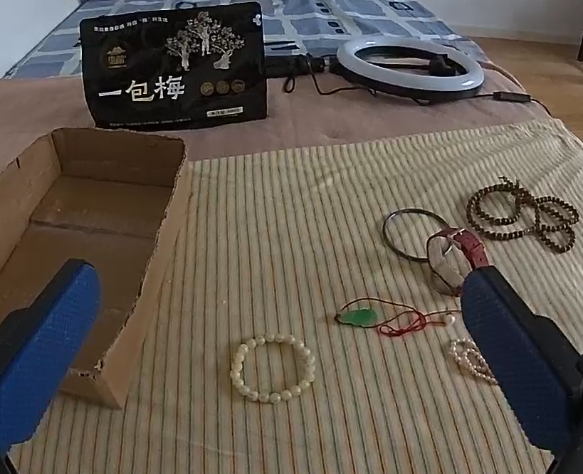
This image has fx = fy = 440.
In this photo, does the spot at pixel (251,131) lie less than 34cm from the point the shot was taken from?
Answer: No.
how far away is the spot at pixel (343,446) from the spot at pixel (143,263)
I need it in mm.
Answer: About 224mm.
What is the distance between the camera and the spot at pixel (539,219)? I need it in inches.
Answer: About 16.7in.
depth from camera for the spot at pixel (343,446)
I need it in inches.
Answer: About 10.7in.
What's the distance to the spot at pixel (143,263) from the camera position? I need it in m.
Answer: About 0.371m.
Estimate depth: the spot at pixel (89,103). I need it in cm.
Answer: About 49.5cm.
